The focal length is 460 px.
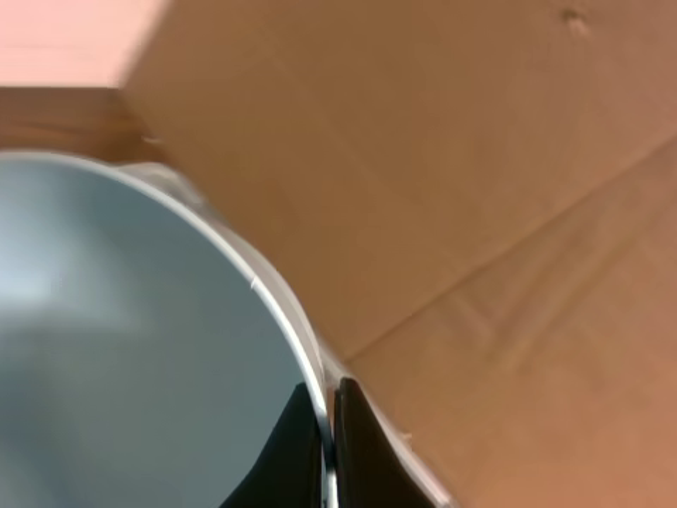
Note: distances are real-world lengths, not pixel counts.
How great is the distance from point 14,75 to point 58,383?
0.39m

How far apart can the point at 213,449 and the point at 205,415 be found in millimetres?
10

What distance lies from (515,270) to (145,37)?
0.44m

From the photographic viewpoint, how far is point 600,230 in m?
0.38

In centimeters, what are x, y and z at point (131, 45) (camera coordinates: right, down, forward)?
(-22.2, -22.3, 47.7)

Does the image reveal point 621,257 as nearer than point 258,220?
Yes

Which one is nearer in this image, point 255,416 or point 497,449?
point 255,416

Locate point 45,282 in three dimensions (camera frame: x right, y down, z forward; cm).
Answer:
(-8.5, 0.8, 12.8)

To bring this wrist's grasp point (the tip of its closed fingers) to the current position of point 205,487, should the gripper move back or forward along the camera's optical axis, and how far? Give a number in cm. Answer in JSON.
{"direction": "forward", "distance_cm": 3.7}

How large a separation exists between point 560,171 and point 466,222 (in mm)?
84

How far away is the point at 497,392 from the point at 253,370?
0.38 metres

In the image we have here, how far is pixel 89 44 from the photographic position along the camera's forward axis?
1.416ft

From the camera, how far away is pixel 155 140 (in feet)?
1.67

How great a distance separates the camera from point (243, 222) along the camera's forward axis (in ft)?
1.62

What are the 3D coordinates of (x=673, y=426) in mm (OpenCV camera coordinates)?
(288, 149, 405)

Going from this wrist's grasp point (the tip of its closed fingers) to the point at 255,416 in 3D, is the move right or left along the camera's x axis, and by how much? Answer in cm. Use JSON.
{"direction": "left", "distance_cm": 1.9}

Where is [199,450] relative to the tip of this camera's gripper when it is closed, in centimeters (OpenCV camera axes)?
(-3.6, 2.3, 3.7)

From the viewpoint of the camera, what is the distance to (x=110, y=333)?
5.20 inches

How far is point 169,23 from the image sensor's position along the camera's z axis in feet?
1.51

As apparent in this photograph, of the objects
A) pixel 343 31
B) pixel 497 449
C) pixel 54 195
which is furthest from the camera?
pixel 497 449

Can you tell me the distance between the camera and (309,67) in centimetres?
41.7

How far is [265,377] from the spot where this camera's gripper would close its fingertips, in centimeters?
3.7

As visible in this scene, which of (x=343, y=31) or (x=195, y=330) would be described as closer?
(x=195, y=330)

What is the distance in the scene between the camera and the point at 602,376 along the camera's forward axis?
1.350 feet

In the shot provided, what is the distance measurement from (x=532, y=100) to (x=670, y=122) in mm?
94

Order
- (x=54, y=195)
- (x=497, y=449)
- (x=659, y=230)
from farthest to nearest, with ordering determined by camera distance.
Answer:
(x=497, y=449) > (x=659, y=230) > (x=54, y=195)

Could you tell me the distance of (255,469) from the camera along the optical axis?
62mm
